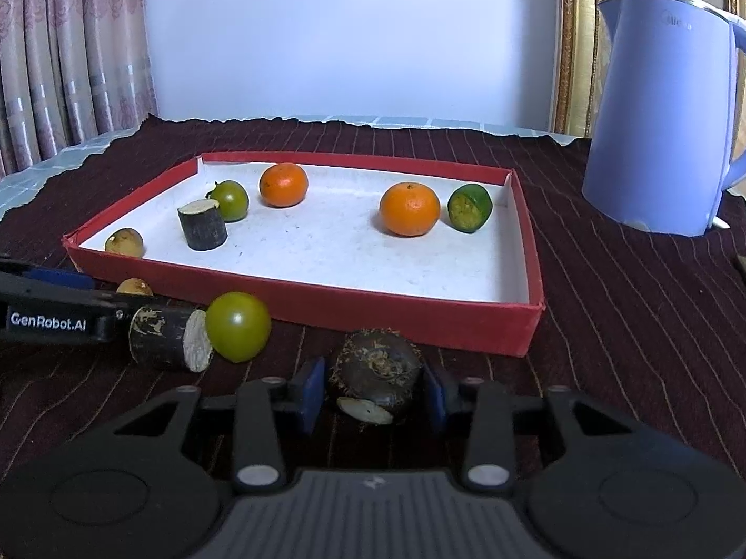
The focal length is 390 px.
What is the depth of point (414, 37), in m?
0.770
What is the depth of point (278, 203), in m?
0.324
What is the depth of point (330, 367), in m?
0.135
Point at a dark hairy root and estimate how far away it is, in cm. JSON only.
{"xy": [376, 370], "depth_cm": 12.8}
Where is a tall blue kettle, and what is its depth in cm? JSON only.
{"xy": [666, 123], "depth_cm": 25.2}
